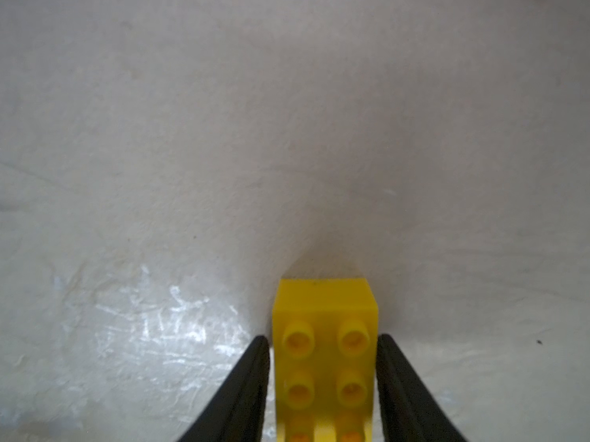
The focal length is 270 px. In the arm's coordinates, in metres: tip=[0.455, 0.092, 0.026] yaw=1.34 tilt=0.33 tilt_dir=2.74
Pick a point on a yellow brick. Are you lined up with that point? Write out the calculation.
Yellow brick: pixel (325, 302)
Spot straight below the gripper: (324, 354)
Error right in the image ≈ 0.000 m
Error up in the image ≈ 0.023 m
Image right, in the arm's axes = (cos(yaw), sin(yaw)) = (cos(1.34), sin(1.34)) = (0.229, 0.973)
Image up, in the arm's axes = (-sin(yaw), cos(yaw)) = (-0.973, 0.229)
Move = error right * image right + error up * image up = 0.000 * (0.229, 0.973) + 0.023 * (-0.973, 0.229) = (-0.022, 0.005) m
Goal = tip + move = (0.455, 0.092) + (-0.022, 0.005) = (0.433, 0.097) m
Length of the move = sqrt((-0.022)^2 + 0.005^2) = 0.023 m
Lined up (within 0.02 m)? 0.023 >= 0.02, so no
